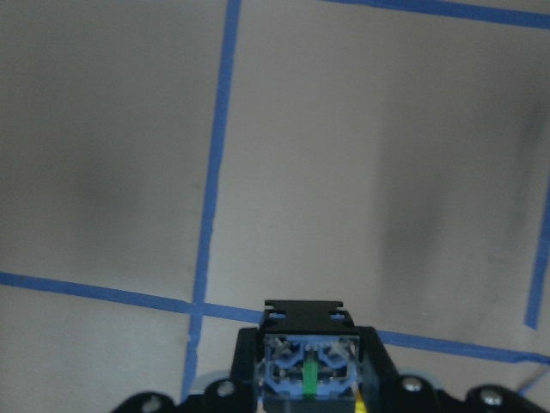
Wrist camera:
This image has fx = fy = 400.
Give me the depth of point (525, 98). Report lengths in millimeters. A rough figure will do. Just the number.
274
Tell me how far into the scene point (49, 48) sits, measured from the camera. Report lengths in millimeters. A rough figure will do. Just the number.
288
Please report the distance between the lens and point (52, 95). Report lengths in millimeters. A rough figure will do. Just the number.
291
Work out how far point (492, 230) is from the camera's viewpoint. Report lengths in millimeters. A rough figure will do. Just the number.
283
